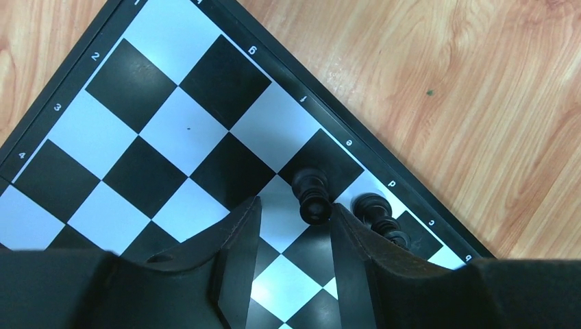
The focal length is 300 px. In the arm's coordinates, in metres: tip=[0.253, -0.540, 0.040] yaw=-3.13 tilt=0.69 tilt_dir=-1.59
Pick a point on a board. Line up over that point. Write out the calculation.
Board: pixel (178, 120)
Going straight down, the gripper lands at: (294, 202)
Gap right in the picture ≈ -0.057 m
Gap up in the picture ≈ 0.042 m
Picture right, in the arm's axes = (cos(yaw), sin(yaw)) = (cos(-3.13), sin(-3.13)) = (-1.000, -0.012)
Picture up, in the arm's axes = (-sin(yaw), cos(yaw)) = (0.012, -1.000)
Move = gap right × picture right + gap up × picture up = -0.057 × (-1.000, -0.012) + 0.042 × (0.012, -1.000) = (0.058, -0.041) m
New position = tip + move = (0.253, -0.540) + (0.058, -0.041) = (0.311, -0.581) m
Distance to move = √(0.058² + (-0.041)²) = 0.071 m
Lined up before the move (within 0.02 m)? 0.071 ≥ 0.02, so no
